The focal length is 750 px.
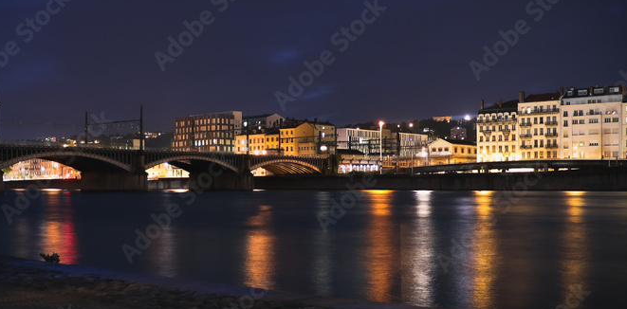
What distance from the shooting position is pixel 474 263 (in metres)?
21.8

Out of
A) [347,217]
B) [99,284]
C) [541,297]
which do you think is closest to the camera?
[99,284]

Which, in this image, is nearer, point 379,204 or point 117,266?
point 117,266

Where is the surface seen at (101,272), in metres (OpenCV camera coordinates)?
(-3.52, 1.97, 12.31)

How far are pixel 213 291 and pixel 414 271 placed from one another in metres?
10.0

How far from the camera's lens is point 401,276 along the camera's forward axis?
18.5m

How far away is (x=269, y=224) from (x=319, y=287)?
2673 centimetres

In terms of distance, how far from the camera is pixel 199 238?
31898 millimetres

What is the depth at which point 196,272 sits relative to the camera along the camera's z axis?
19490 millimetres

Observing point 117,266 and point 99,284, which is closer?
point 99,284

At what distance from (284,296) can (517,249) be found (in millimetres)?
17879

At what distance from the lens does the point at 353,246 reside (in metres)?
27.6

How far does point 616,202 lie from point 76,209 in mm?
47619

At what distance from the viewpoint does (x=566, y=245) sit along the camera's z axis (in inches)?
1106

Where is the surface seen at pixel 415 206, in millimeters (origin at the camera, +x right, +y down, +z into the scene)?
(8998, 4549, 66865)

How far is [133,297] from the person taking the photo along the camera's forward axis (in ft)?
31.8

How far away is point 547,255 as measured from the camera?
24.6 meters

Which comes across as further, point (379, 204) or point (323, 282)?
point (379, 204)

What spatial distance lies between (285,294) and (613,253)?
18071mm

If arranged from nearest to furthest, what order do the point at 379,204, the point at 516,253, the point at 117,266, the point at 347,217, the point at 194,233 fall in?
1. the point at 117,266
2. the point at 516,253
3. the point at 194,233
4. the point at 347,217
5. the point at 379,204

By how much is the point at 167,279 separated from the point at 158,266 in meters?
9.36

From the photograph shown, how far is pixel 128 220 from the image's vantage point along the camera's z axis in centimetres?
4826

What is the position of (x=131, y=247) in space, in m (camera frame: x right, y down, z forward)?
(-6.79, 3.49, 27.60)
